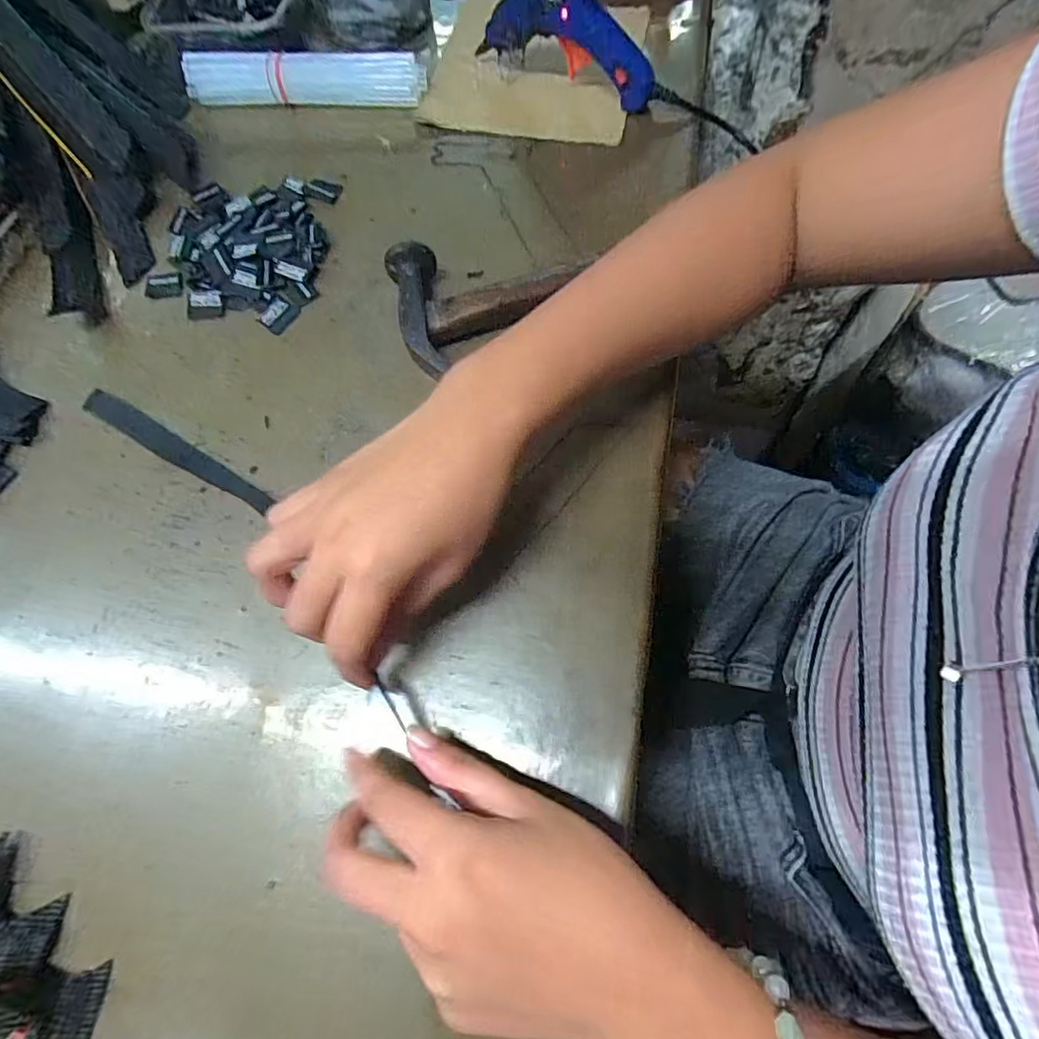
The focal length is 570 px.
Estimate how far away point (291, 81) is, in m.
0.432
